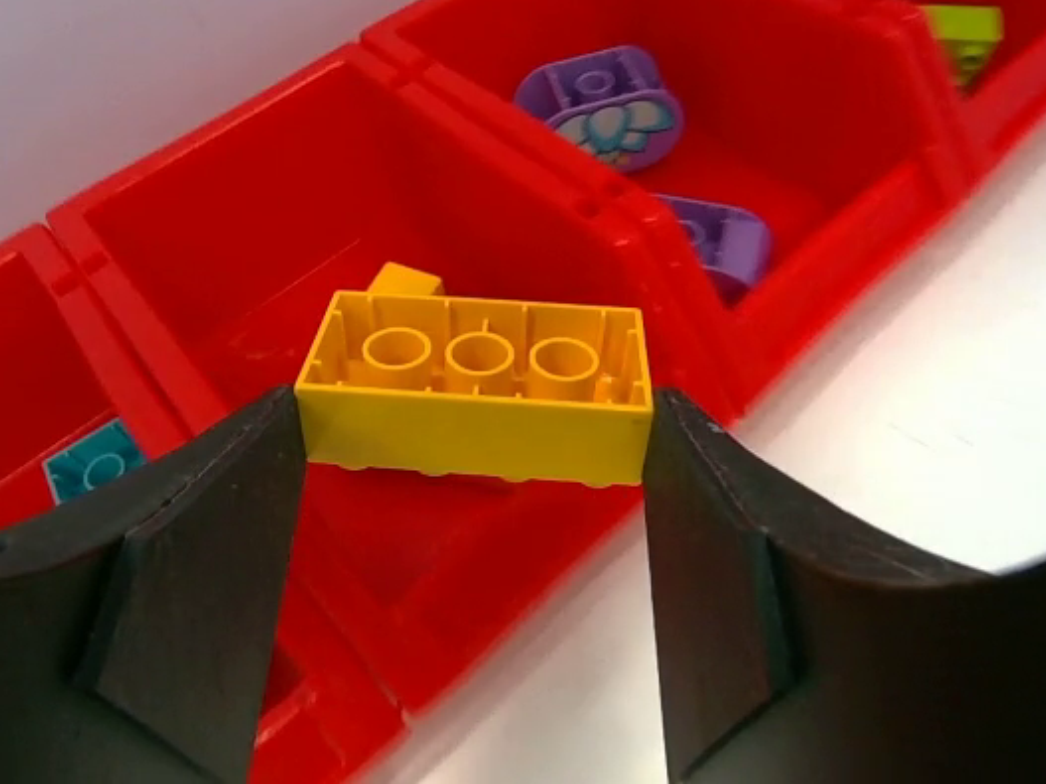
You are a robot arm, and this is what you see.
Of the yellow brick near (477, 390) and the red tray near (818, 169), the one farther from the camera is the red tray.
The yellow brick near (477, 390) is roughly 3.2 cm across.
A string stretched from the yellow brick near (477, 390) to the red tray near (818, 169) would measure 20.9 cm.
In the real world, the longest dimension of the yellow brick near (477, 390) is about 6.1 cm.
